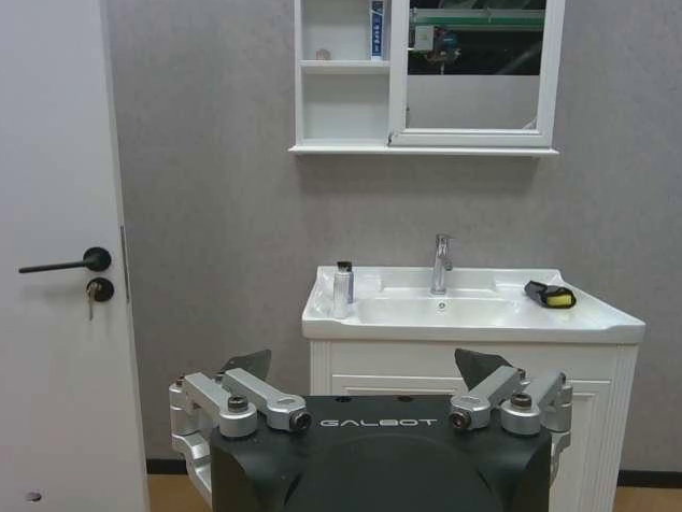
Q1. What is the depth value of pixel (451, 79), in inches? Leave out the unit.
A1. 49.0

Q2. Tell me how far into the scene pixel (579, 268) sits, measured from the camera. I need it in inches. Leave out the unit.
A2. 56.0

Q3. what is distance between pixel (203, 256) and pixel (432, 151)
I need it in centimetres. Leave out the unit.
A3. 82.5

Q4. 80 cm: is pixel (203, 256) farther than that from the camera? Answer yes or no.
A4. yes

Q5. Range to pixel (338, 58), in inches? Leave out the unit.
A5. 51.2

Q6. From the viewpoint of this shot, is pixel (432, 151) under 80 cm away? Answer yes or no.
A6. no

